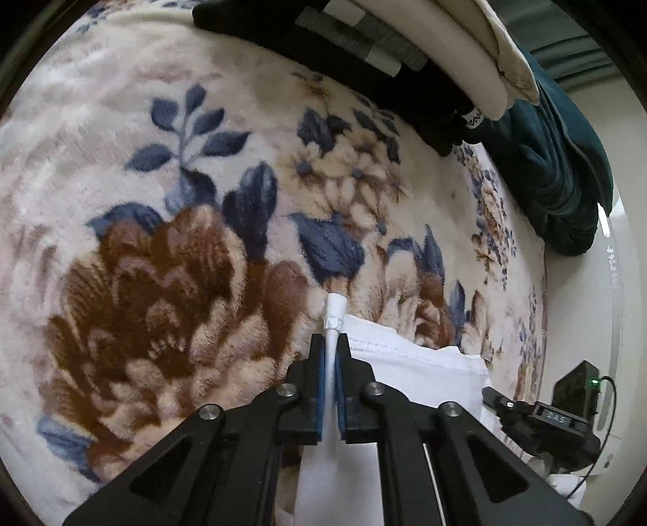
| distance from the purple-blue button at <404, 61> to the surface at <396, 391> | no purple-blue button in this image |
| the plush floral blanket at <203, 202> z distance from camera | 9.7 centimetres |
